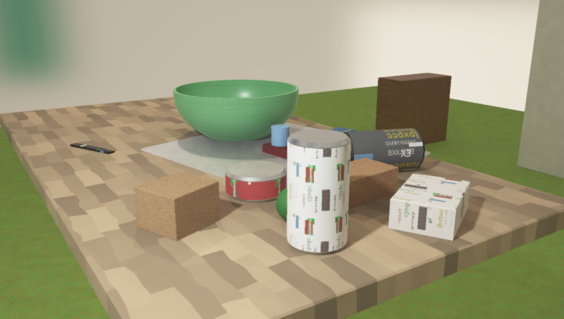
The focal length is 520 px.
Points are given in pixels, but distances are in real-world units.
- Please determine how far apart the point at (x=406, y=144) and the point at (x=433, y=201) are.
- 0.208 m
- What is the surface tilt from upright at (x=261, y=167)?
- 90 degrees
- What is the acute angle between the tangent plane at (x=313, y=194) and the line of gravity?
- 0 degrees
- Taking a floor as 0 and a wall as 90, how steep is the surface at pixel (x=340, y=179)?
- 90 degrees
